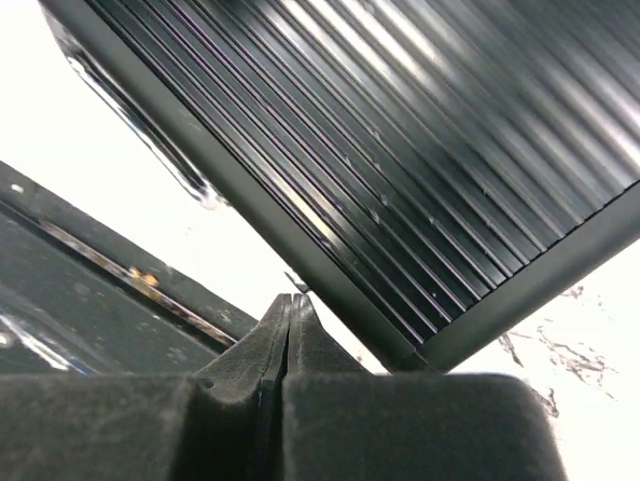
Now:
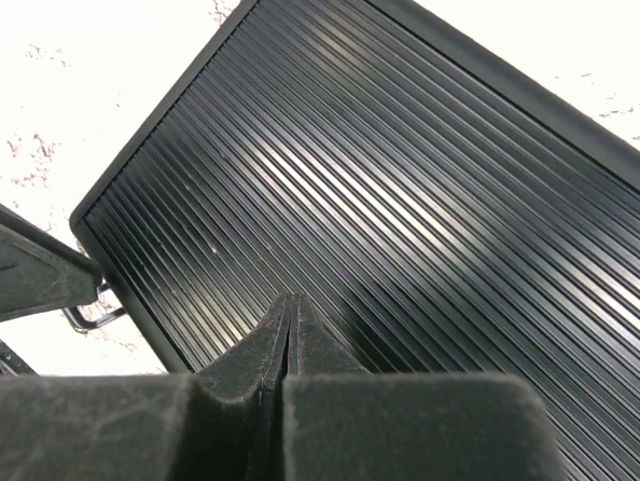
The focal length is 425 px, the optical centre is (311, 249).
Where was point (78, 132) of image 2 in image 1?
out of view
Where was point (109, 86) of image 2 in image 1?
out of view
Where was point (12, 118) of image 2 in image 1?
out of view
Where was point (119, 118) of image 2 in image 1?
out of view
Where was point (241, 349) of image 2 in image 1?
on the gripper
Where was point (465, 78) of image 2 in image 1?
out of view
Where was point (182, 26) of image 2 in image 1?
out of view
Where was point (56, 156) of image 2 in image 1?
out of view
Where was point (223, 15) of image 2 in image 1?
out of view
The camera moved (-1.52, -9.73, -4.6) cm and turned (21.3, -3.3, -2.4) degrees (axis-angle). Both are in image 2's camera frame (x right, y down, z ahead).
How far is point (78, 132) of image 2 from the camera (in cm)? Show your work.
Same point in image 1: out of view, so can't triangulate
Depth by eye ≈ 33.9 cm
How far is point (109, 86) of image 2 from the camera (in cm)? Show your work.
Same point in image 1: out of view, so can't triangulate
Depth by eye ≈ 33.3 cm
